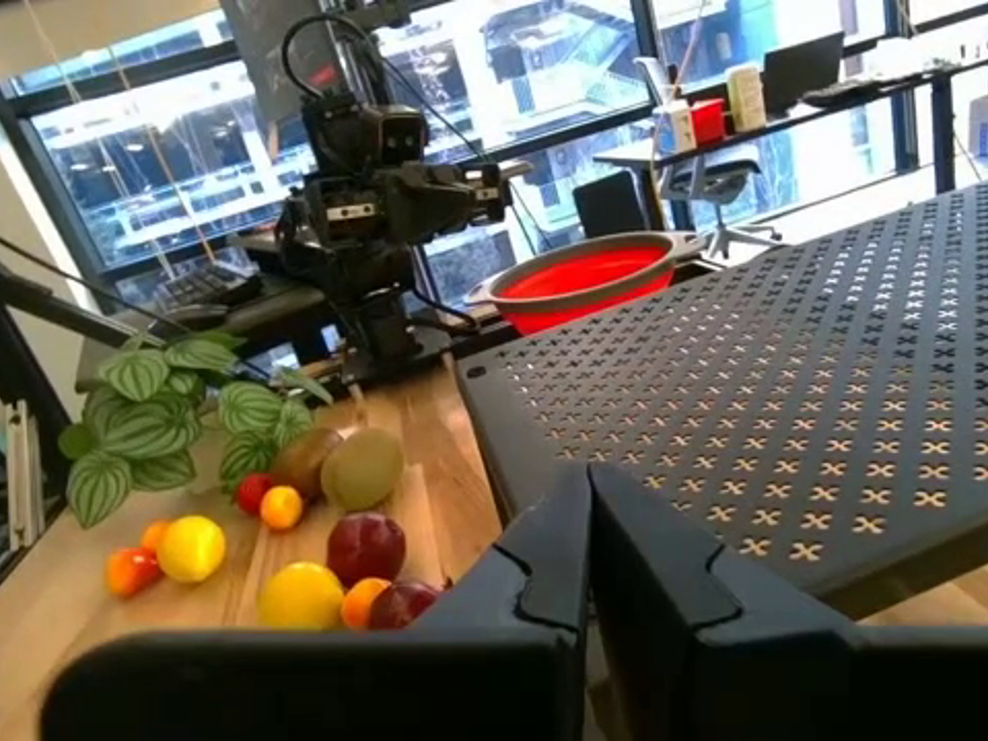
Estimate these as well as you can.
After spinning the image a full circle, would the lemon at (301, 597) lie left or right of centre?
left
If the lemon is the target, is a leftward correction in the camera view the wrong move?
no
